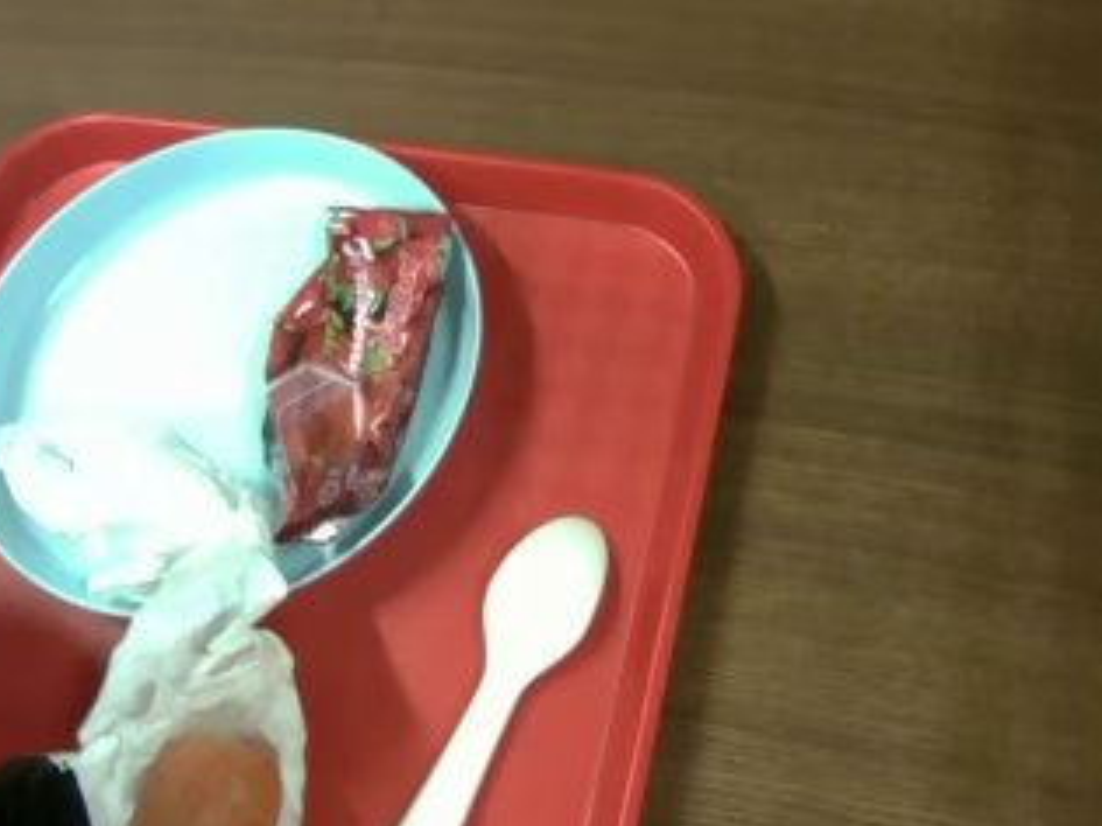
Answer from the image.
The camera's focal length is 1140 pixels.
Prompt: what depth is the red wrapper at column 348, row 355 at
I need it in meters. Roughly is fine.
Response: 0.38 meters.

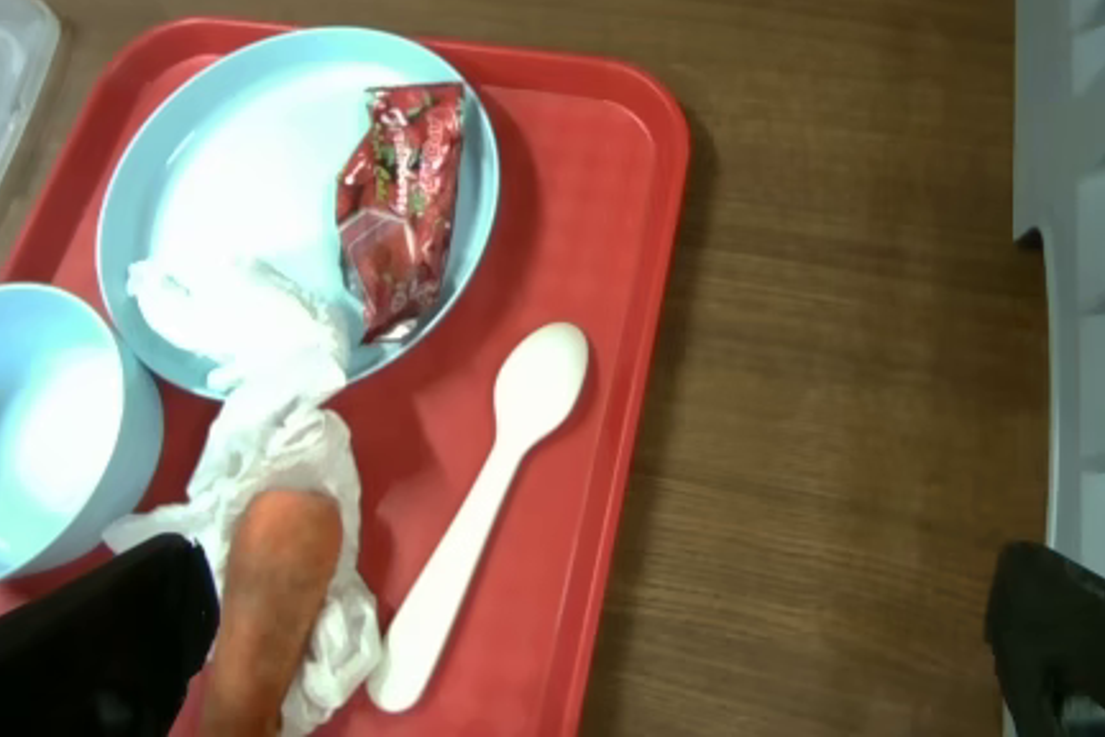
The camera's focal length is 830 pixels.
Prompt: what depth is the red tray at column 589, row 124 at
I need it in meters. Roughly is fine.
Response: 0.38 meters.

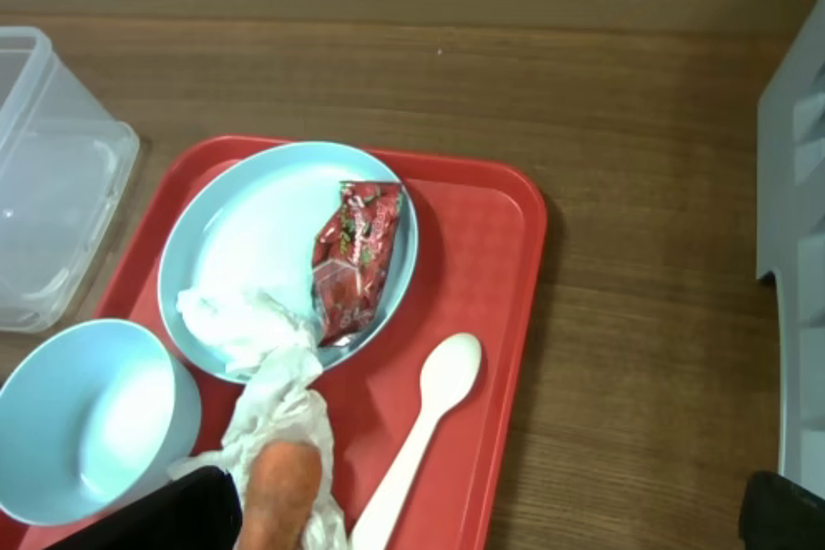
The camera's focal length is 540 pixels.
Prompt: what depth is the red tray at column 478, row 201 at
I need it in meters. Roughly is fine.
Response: 0.39 meters.

